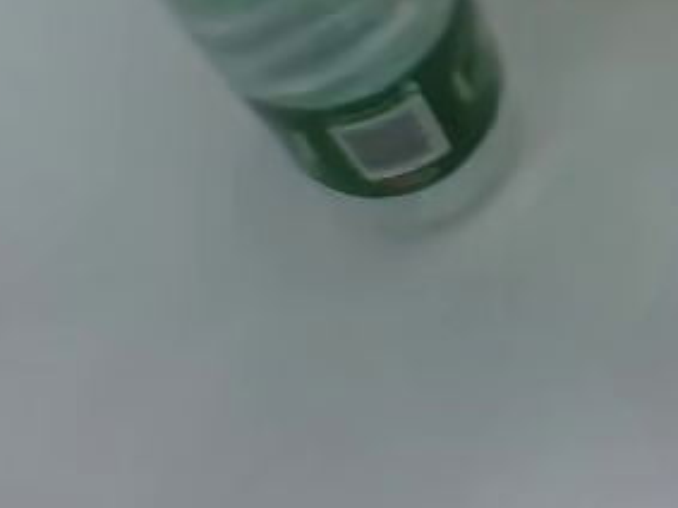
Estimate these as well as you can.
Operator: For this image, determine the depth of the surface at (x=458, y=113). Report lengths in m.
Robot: 0.328 metres.
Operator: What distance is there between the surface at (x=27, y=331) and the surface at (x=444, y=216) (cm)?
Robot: 11.8 centimetres.
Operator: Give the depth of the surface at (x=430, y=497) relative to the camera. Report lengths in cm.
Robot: 35.2 centimetres.
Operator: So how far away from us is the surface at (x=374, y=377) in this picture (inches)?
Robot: 14.4 inches.
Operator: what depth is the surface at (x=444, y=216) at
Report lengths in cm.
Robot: 37.6 centimetres.
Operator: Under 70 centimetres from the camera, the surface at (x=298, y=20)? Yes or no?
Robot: Yes.
